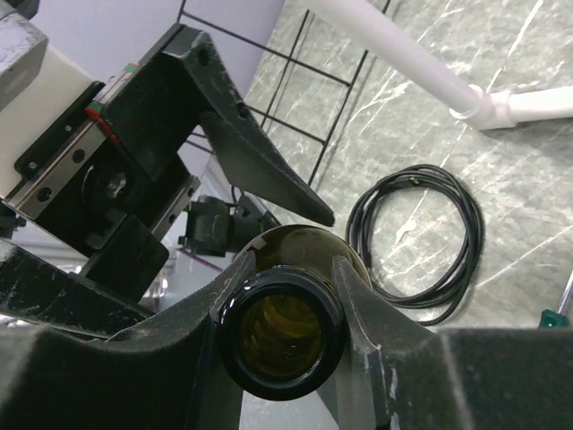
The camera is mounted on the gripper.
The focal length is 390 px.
Is the surface at (483, 38) less than 7 in out from the lens? Format: JSON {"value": false}
What's the depth of the surface at (189, 190) in this frame in inches? Format: JSON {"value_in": 9.4}
hey which is further back, the surface at (63, 230) or the surface at (544, 347)
Format: JSON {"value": "surface at (63, 230)"}
Could you estimate how much farther the surface at (168, 123) is from the camera than the surface at (377, 408) in inches? Format: JSON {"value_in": 5.4}
